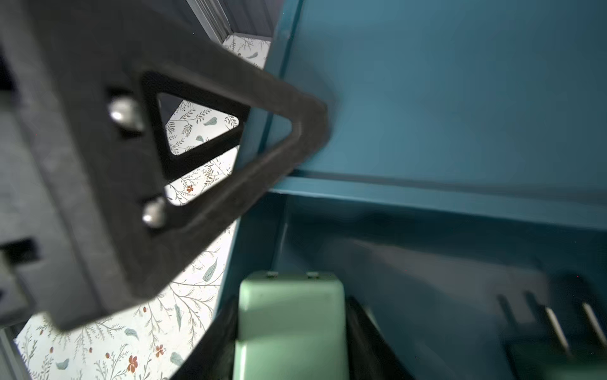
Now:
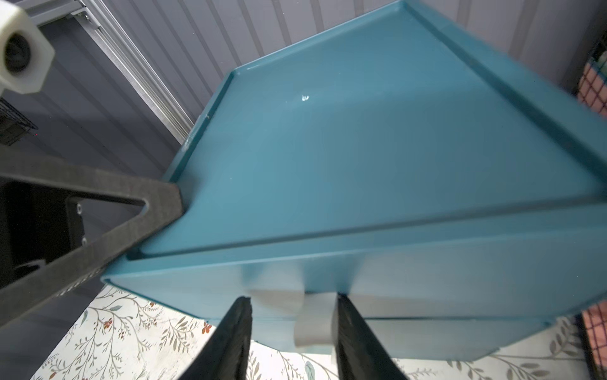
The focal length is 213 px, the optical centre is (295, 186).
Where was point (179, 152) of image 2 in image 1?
[281, 30]
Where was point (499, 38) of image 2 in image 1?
out of view
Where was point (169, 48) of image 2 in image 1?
out of view
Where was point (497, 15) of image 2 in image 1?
out of view
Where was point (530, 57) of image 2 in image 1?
out of view
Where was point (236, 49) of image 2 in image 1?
out of view
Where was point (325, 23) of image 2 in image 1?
out of view
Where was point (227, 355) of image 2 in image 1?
on the gripper
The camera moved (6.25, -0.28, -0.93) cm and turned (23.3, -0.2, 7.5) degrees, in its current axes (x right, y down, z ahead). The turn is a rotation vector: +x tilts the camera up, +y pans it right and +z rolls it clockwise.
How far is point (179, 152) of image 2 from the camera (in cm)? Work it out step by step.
In image 1: (281, 30)
Lens distortion: small, but non-square pixels can throw off triangulation
Estimated depth ≈ 14.0 cm
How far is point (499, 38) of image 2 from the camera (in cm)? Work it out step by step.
In image 1: out of view, so can't triangulate
Estimated depth ≈ 24.4 cm
